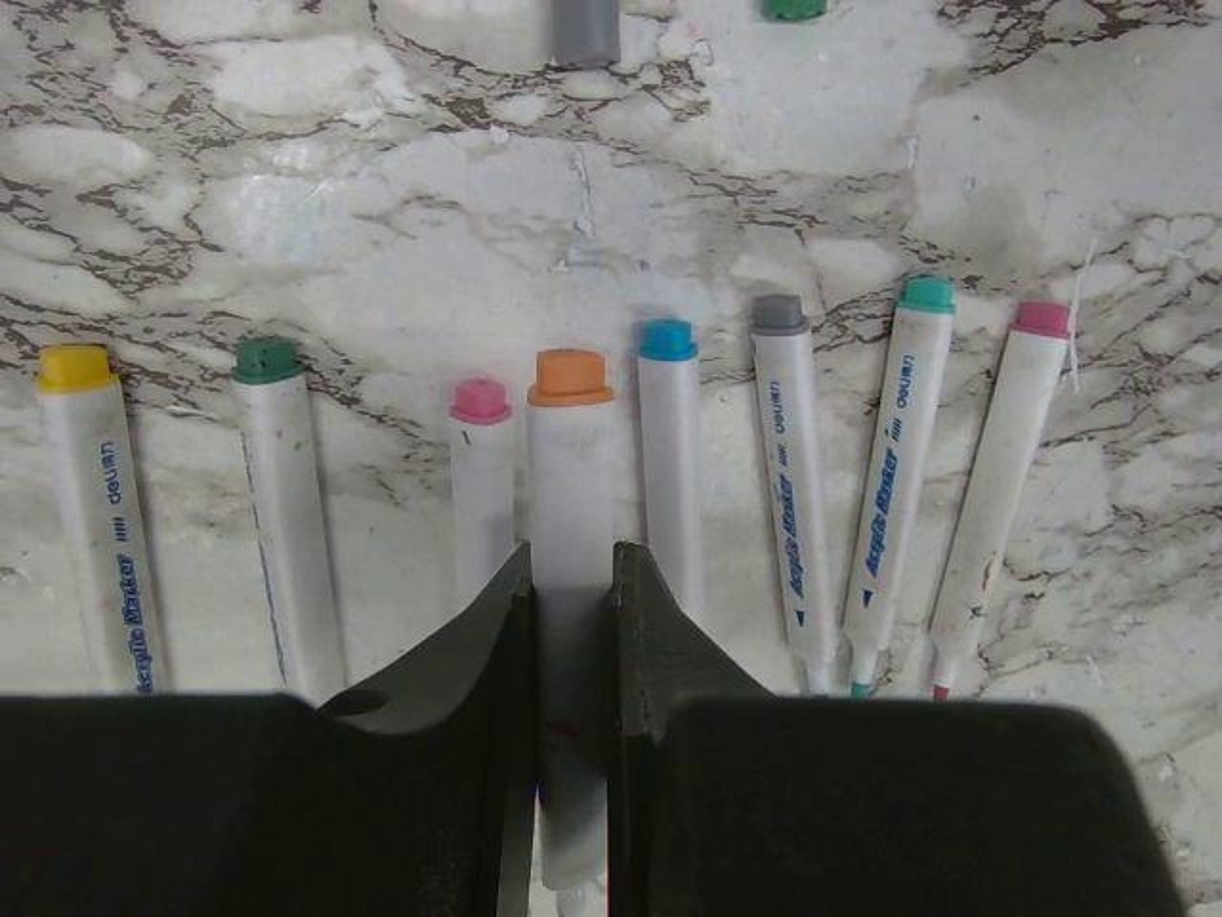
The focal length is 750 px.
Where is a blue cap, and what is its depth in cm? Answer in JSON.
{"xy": [669, 342], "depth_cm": 15.6}
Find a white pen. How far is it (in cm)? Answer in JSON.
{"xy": [923, 325], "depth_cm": 16.7}
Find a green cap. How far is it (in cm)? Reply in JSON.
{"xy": [264, 358], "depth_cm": 13.7}
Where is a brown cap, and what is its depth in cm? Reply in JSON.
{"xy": [569, 377], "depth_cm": 10.6}
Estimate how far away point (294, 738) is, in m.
0.036
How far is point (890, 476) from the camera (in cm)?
18.1
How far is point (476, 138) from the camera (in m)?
0.143
